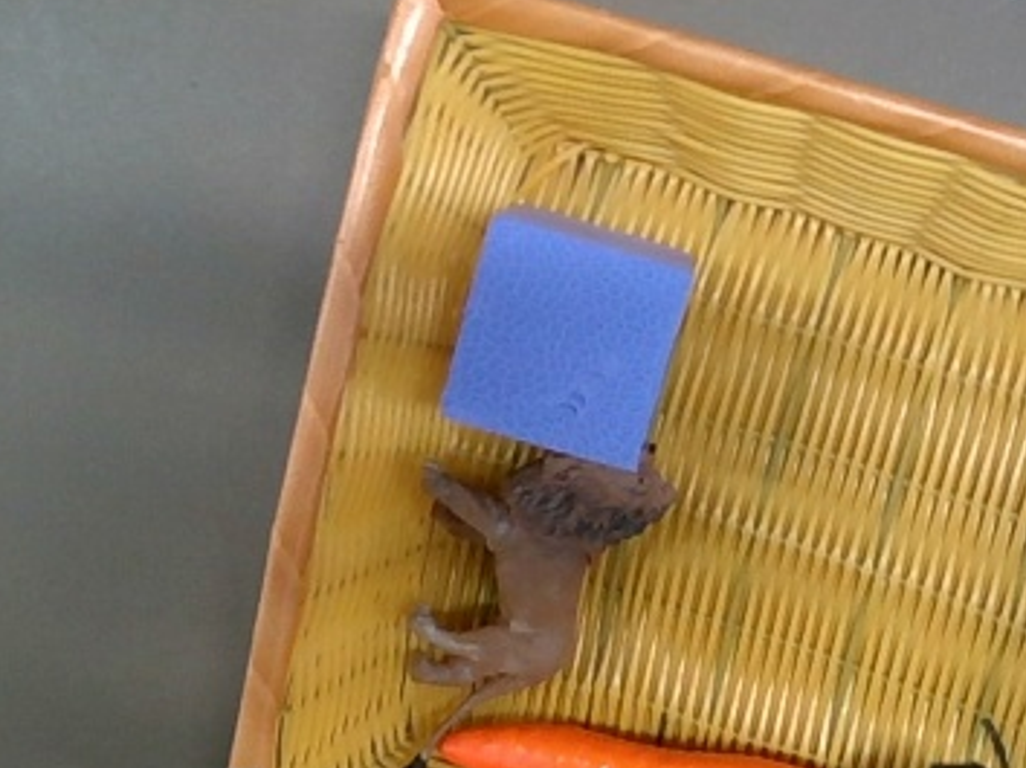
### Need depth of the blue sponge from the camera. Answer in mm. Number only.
313

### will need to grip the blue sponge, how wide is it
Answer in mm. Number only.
58

